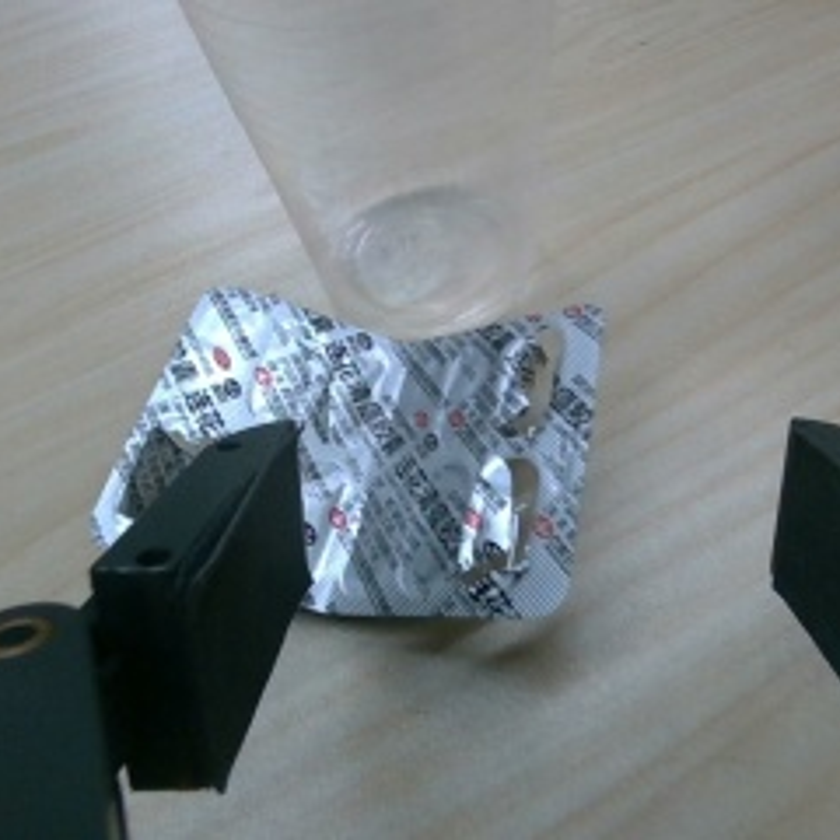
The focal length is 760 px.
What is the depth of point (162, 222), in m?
0.19
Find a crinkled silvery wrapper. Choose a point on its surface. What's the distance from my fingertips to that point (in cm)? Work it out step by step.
Where the fingertips would meet: pixel (551, 471), depth ~ 11.4 cm
Crinkled silvery wrapper: pixel (442, 421), depth ~ 13.3 cm
Forward = object depth - fingertip depth = 13.3 - 11.4 = 1.9 cm
Right of the fingertips ~ -1.7 cm
Down from the fingertips ~ -0.7 cm
Distance = sqrt(forward**2 + right**2 + down**2) = sqrt(1.9**2 + (-1.7)**2 + (-0.7)**2) = 2.6 cm
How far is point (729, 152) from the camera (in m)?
0.19
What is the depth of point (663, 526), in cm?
13.7
